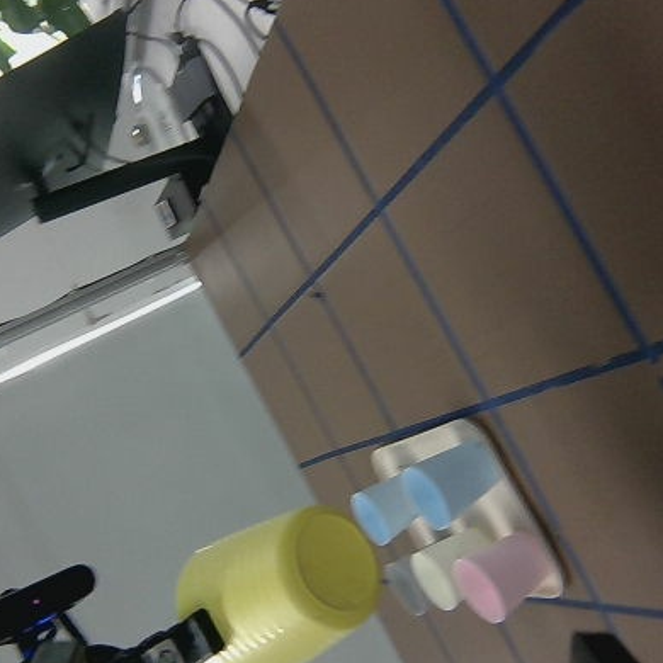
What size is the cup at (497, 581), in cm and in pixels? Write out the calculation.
Real size ~ 10.5 cm
Endpoints: (464, 598), (551, 554)
Apparent size = sqrt((551 - 464)**2 + (598 - 554)**2) = 97 px
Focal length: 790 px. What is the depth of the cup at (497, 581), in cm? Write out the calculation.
Distance = focal length * real size / apparent size = 790 * 10.5 / 97 = 85.5 cm
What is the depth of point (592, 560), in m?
0.798
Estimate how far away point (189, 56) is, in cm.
129.4
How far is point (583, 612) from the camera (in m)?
0.858
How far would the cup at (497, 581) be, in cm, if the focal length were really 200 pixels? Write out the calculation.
Distance = focal length * real size / apparent size = 200 * 10.5 / 97 = 21.6 cm
